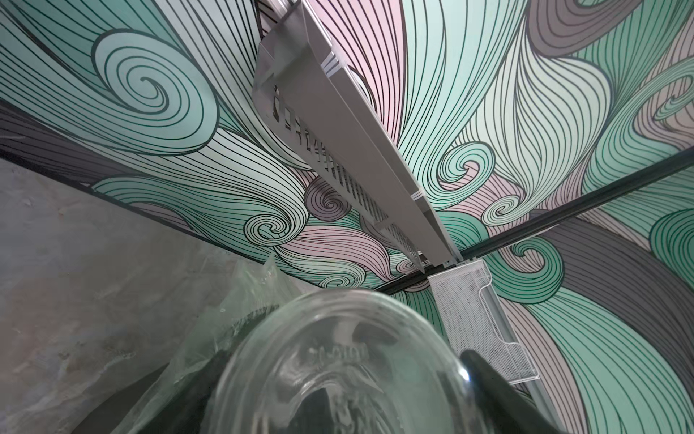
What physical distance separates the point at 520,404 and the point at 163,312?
1.477ft

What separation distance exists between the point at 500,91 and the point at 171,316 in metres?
0.61

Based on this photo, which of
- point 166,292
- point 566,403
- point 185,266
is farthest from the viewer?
point 566,403

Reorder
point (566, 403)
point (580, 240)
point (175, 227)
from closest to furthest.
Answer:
point (175, 227), point (566, 403), point (580, 240)

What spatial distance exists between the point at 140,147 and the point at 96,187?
0.330 ft

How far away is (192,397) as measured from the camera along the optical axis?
70 millimetres

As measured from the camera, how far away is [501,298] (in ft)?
2.16

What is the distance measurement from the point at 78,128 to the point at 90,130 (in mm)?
11

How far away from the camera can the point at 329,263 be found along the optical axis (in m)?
0.68

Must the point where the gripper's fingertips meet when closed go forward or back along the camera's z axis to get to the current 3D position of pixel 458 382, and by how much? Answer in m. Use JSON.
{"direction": "back", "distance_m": 0.023}

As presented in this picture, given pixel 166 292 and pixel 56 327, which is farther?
pixel 166 292

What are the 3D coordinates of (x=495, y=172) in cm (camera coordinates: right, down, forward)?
(32.2, -9.7, 51.0)

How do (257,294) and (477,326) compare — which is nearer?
(257,294)

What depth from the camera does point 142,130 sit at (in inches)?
13.40

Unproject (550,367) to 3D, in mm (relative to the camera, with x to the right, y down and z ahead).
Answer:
(477, 314, 557)

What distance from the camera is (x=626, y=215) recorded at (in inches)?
23.05

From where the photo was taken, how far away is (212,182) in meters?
0.42

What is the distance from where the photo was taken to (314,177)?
1.488 ft

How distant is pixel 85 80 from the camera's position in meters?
0.29

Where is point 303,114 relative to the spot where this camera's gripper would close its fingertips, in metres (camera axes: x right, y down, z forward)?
(-0.031, -0.131, 0.101)

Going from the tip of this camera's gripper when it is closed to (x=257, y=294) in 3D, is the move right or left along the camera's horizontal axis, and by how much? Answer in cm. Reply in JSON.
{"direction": "left", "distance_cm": 7.3}

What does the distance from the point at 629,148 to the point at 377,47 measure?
0.61 meters

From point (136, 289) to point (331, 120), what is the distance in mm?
372

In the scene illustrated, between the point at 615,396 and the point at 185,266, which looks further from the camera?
the point at 615,396

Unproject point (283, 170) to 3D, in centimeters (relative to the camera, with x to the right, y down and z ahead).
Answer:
(-10.5, -8.6, 43.4)

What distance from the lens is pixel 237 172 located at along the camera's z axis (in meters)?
0.42

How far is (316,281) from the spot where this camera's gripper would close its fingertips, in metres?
0.66
